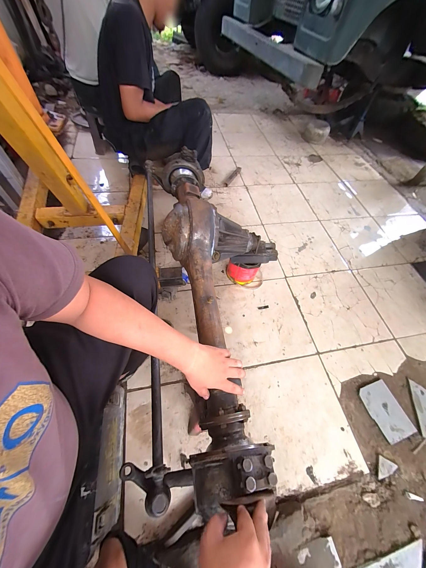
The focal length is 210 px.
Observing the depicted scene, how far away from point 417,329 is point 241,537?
43.85 inches

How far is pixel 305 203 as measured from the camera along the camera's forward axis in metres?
1.366

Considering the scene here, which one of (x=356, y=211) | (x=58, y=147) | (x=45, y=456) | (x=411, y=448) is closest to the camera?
(x=45, y=456)

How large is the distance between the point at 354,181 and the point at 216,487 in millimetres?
1801

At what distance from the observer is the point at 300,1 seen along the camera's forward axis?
115.5 cm

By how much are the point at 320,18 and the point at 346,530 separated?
6.481 ft

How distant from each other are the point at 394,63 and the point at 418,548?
2.206 metres

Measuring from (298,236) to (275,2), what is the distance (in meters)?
1.333

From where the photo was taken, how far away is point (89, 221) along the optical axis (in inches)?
39.01

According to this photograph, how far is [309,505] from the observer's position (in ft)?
2.100

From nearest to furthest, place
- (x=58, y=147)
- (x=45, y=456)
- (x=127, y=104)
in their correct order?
(x=45, y=456)
(x=58, y=147)
(x=127, y=104)

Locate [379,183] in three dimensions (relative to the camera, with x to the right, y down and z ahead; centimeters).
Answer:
(111.5, -67.5, 141.0)

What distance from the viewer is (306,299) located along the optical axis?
40.53 inches

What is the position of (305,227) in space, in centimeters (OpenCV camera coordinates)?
(55.8, -33.7, 126.4)

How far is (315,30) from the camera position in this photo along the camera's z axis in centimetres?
100.5

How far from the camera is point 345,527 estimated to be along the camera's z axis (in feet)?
2.064

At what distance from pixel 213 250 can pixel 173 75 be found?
3.357 feet

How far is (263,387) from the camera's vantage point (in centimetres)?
82.7

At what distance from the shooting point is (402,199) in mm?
1363

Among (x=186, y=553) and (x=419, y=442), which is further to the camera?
(x=419, y=442)

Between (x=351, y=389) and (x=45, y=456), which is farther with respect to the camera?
(x=351, y=389)

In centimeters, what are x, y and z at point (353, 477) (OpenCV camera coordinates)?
(45.8, 62.9, 68.4)
